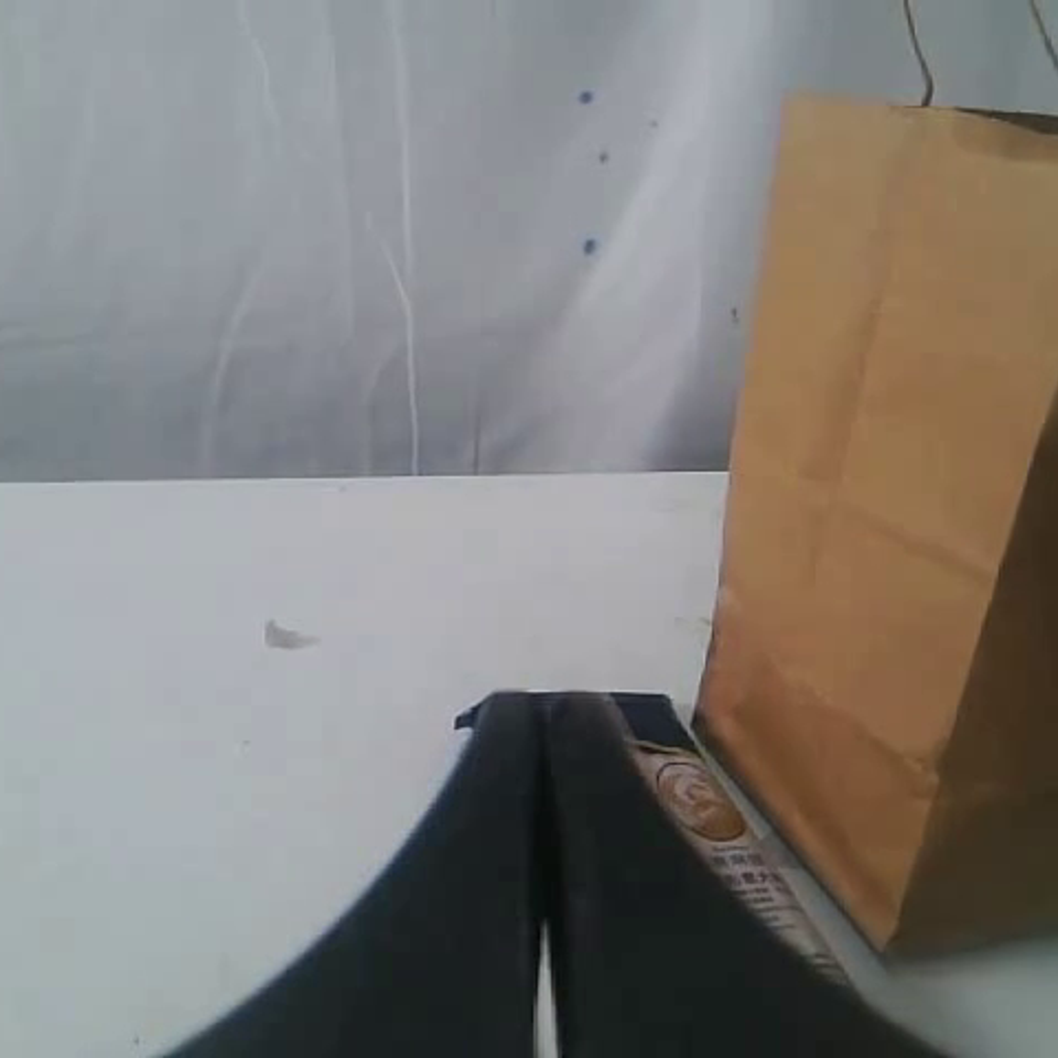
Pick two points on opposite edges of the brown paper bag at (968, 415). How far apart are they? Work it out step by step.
Physical size ≈ 24.2 cm
Edges: (968, 113), (968, 942)
Apparent size = 942 - 113 = 829 px
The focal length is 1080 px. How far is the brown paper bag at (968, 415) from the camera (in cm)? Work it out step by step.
Depth = focal length × physical size / apparent size = 1080 × 24.2 / 829 = 31.5 cm
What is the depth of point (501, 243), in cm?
76.6
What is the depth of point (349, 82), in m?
0.70
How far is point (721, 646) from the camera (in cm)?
42.1
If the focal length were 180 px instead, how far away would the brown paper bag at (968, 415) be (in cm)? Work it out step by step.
Depth = focal length × physical size / apparent size = 180 × 24.2 / 829 = 5.3 cm
